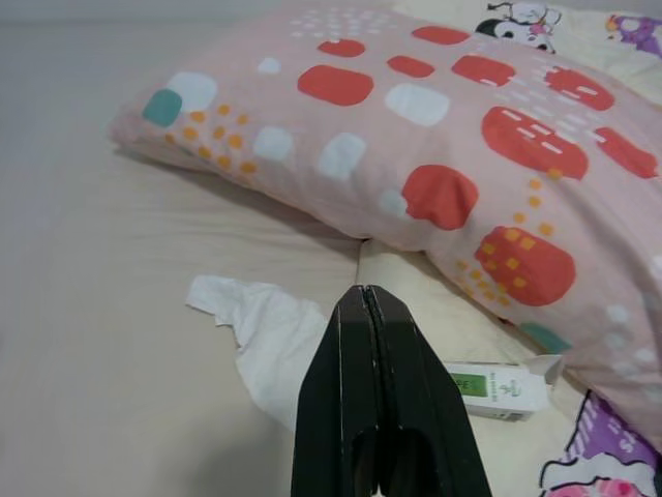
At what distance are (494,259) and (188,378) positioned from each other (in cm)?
27.5

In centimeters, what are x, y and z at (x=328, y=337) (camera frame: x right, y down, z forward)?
(-0.1, 1.9, 8.6)

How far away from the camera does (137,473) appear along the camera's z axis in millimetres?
328

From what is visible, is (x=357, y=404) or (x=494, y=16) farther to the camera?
(x=494, y=16)

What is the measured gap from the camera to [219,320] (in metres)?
0.395

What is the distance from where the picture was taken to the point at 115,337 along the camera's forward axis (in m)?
0.388

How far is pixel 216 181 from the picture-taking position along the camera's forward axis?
0.505m

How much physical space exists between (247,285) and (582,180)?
0.293 metres

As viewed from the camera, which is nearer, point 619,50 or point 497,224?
point 497,224

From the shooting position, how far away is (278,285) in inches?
16.77

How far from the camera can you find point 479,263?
0.344 m

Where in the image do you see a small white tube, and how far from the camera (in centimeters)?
(500, 387), 31.9 centimeters

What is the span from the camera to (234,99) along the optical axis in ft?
1.391

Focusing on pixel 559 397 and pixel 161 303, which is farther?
pixel 161 303

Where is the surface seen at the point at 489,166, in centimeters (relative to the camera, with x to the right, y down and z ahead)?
(12.3, -6.2, 33.6)

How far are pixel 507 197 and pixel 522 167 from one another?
1.19 inches

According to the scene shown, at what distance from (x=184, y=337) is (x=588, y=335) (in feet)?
1.105

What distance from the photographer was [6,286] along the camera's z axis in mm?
420
